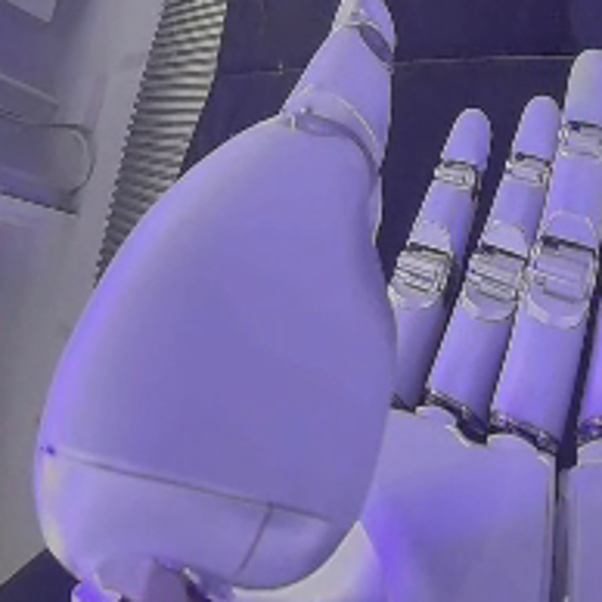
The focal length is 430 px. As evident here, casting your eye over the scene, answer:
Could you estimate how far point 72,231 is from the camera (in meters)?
1.968

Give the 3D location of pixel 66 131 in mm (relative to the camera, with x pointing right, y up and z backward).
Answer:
(-1188, 614, -1868)

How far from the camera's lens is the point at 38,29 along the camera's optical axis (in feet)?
5.582

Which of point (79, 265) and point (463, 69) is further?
point (79, 265)

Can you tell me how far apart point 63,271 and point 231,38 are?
1387mm

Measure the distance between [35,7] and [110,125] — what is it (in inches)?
26.51

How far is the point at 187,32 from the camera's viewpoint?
1371 mm

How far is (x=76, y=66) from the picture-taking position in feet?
5.965

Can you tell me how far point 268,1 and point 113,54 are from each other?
119.1 cm

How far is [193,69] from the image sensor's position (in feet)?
4.306

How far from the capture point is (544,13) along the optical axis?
579mm

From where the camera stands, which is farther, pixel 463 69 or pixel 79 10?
pixel 79 10

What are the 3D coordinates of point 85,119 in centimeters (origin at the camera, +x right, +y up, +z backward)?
(-109.6, 67.1, -188.2)

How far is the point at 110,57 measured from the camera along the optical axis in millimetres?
1851

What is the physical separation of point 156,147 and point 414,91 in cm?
103.5

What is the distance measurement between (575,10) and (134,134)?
1568mm

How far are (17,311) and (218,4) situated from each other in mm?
1589

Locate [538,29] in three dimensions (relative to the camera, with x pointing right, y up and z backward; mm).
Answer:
(415, 360, -589)

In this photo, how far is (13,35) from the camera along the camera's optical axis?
1.637m

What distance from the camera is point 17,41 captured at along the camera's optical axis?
1652 mm
